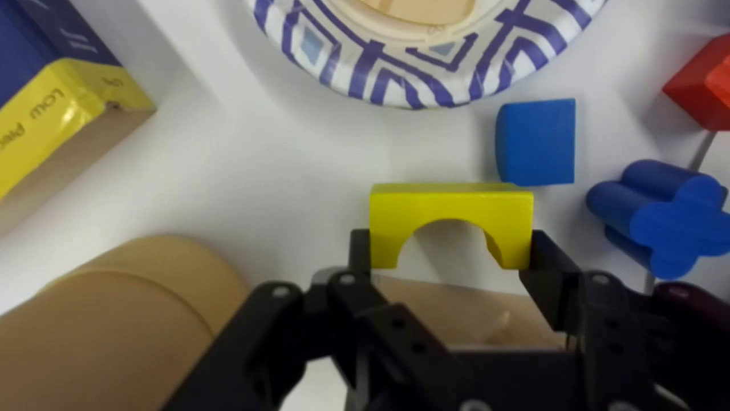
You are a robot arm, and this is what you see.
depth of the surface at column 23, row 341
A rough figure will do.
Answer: ~12 cm
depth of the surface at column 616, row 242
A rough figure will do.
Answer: ~19 cm
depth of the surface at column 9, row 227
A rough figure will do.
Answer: ~21 cm
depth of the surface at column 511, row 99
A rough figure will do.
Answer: ~19 cm
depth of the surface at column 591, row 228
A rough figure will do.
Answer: ~21 cm
